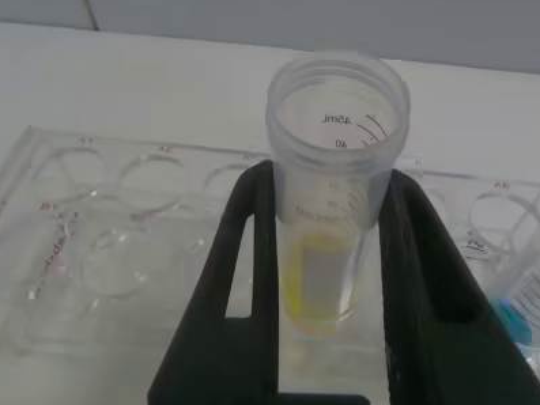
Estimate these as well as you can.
Input: Please report the distance between the lens and the yellow-pigment tube at 332,184.
a. 10.3 cm
b. 21.2 cm
Output: a
Input: Distance between the yellow-pigment tube at 332,184 and the point at 33,356 please
a. 109.1 cm
b. 60.7 cm
c. 33.8 cm
d. 18.8 cm
Output: d
Input: What is the distance between the point at 486,205 and the point at 423,287, measured point to point?
a. 34.5 cm
b. 20.6 cm
c. 57.9 cm
d. 12.3 cm
Output: b
Input: I'd like the distance from the camera to the point at 423,287.
a. 24.2 cm
b. 8.7 cm
c. 14.5 cm
Output: b
Input: Is the gap between the camera and the point at 259,175 smaller than 8 cm?
a. Yes
b. No
Output: b
